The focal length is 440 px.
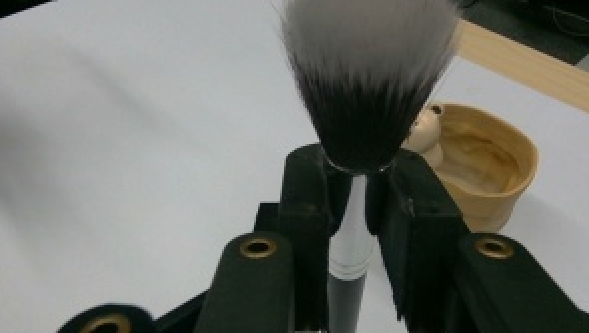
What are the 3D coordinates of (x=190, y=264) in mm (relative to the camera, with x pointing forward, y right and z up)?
(287, -67, -63)

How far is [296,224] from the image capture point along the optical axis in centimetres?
7.1

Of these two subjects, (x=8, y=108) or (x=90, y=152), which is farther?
(x=8, y=108)

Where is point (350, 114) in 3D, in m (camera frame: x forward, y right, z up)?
(0.066, 0.009, 0.008)

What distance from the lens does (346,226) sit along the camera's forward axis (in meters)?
0.092

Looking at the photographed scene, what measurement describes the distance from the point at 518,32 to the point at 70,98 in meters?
1.649

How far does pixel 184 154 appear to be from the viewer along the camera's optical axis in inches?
13.89

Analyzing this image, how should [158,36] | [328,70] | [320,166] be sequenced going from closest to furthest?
[328,70]
[320,166]
[158,36]

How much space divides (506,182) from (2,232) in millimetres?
339

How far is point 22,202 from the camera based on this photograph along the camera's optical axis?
0.327 metres

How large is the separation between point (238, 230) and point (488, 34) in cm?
38.0

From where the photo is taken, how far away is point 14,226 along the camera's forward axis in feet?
1.027

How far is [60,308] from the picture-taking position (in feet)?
0.892

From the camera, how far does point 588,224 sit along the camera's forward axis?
29.3 centimetres

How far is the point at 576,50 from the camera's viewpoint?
1.503 metres

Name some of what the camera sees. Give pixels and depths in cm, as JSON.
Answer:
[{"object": "makeup brush", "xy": [362, 96], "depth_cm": 6.3}]

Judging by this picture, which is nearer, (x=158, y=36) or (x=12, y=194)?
(x=12, y=194)

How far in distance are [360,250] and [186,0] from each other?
494 millimetres
